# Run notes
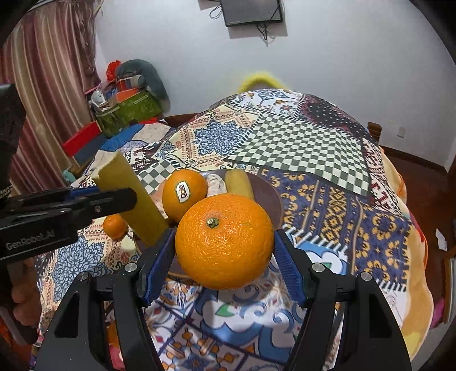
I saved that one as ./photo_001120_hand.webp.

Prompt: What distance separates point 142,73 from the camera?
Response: Roughly 120.2 cm

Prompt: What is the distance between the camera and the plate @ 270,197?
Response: Roughly 22.3 cm

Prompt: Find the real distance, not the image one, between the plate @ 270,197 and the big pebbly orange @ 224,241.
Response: Roughly 14.7 cm

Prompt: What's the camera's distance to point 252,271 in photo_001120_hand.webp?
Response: Roughly 9.0 cm

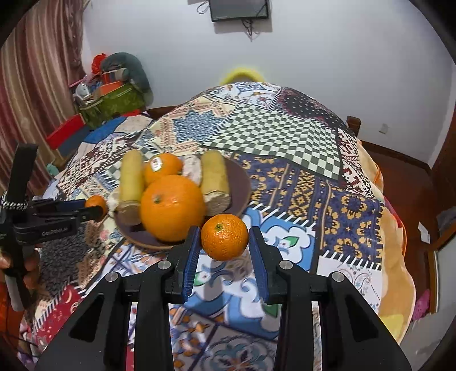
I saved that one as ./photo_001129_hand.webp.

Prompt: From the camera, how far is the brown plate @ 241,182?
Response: Roughly 23.4 cm

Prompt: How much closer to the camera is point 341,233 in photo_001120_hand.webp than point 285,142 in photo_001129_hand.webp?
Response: 14.1 cm

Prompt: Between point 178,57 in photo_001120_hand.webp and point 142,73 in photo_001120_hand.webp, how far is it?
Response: Roughly 36.1 cm

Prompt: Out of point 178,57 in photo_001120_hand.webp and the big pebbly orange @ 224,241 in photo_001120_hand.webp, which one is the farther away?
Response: Point 178,57 in photo_001120_hand.webp

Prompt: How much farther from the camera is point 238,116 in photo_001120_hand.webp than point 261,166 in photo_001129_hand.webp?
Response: 15.5 cm

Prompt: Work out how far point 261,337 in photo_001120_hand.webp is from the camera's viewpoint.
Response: Roughly 10.9 cm

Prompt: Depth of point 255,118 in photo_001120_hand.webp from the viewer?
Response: Roughly 41.4 cm

